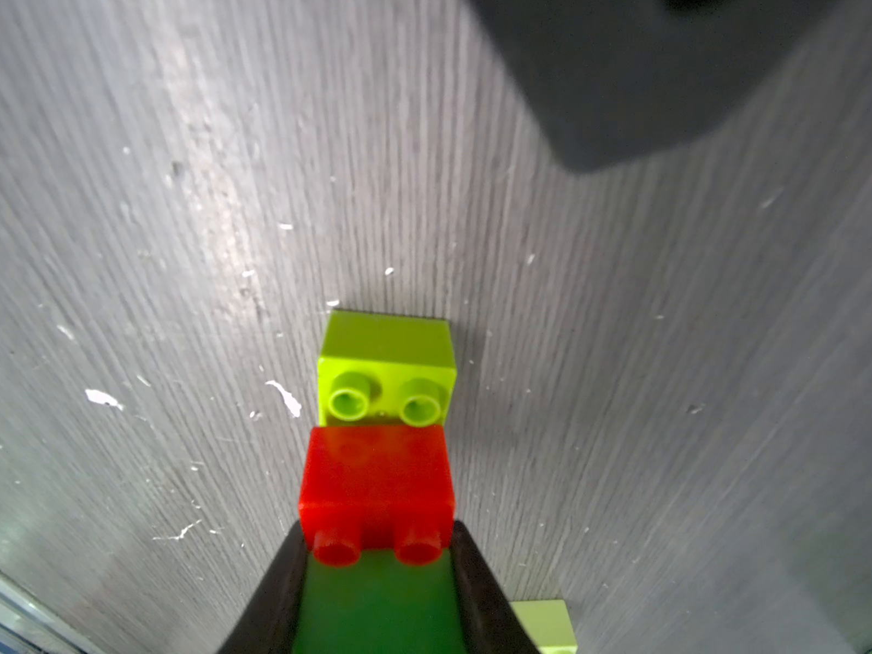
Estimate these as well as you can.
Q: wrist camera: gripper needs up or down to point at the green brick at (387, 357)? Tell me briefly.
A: That's a move up.
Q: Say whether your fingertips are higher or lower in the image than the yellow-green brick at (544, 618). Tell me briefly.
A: In the image, the fingertips appear higher than the yellow-green brick at (544, 618).
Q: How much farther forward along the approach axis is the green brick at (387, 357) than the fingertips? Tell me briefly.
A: Something like 0.010 meters.
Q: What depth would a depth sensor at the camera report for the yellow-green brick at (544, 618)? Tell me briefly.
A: Maybe 0.186 meters.
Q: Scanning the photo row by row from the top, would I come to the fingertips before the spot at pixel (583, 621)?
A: Yes.
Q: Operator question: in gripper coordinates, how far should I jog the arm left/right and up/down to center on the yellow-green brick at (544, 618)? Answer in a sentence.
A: It's 0.077 meters right and 0.118 meters down in the gripper's frame.
